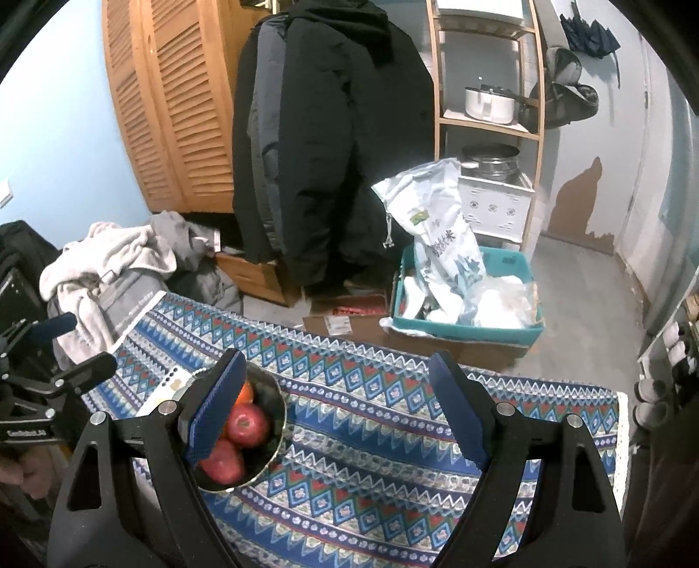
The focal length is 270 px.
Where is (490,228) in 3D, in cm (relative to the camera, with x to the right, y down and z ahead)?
(42.2, -15.0, 65.3)

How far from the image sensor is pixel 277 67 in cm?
44.8

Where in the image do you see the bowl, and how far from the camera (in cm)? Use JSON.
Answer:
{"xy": [280, 411], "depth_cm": 36.5}

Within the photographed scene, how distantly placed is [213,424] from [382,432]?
35.3 centimetres

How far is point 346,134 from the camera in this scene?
1.649ft

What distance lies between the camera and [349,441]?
0.347 metres

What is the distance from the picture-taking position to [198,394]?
7.6 cm

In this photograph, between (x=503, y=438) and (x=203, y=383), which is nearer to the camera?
(x=503, y=438)

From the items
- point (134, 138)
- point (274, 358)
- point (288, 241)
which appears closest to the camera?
point (274, 358)

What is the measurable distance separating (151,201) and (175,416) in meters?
1.332

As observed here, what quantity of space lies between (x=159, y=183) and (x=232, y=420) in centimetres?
103.3

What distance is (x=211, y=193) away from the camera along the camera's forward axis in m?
0.818

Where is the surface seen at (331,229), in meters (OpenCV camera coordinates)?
(-0.017, -0.133, 0.662)

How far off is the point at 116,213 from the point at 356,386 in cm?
127.2

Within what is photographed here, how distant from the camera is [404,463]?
0.320 metres

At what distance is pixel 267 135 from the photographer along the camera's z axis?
1.718 ft

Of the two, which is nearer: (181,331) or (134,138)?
(181,331)

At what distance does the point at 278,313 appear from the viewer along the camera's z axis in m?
1.075
